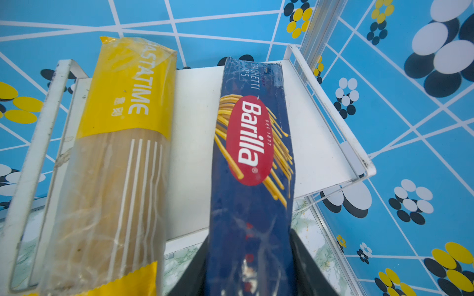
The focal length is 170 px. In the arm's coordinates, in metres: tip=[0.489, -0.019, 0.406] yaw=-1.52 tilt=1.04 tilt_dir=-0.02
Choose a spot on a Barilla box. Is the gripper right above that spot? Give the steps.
Barilla box: at (253, 158)
Spot straight below the gripper: (248, 238)
Gap right in the image: about 0.000 m
Gap up in the image: about 0.033 m
Image right, in the arm's axes = (cos(yaw), sin(yaw)) = (cos(-1.52), sin(-1.52)) = (0.051, -0.999)
Image up, in the arm's axes = (-sin(yaw), cos(yaw)) = (0.999, 0.051)
Move = gap right * image right + gap up * image up = 0.000 * (0.051, -0.999) + 0.033 * (0.999, 0.051) = (0.033, 0.002) m
New position = tip + move = (0.489, -0.019) + (0.033, 0.002) = (0.522, -0.017) m
Length of the move = sqrt(0.033^2 + 0.002^2) = 0.033 m
Lined up (within 0.02 m)? 0.033 >= 0.02, so no
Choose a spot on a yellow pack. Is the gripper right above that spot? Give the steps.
Yellow pack: at (123, 153)
Spot straight below the gripper: (248, 238)
Gap right in the image: about -0.096 m
Gap up in the image: about 0.056 m
Image right, in the arm's axes = (cos(yaw), sin(yaw)) = (cos(-1.52), sin(-1.52)) = (0.051, -0.999)
Image up, in the arm's axes = (-sin(yaw), cos(yaw)) = (0.999, 0.051)
Move = gap right * image right + gap up * image up = -0.096 * (0.051, -0.999) + 0.056 * (0.999, 0.051) = (0.051, 0.099) m
New position = tip + move = (0.489, -0.019) + (0.051, 0.099) = (0.540, 0.080) m
Length of the move = sqrt(0.051^2 + 0.099^2) = 0.111 m
Lined up (within 0.02 m)? 0.111 >= 0.02, so no
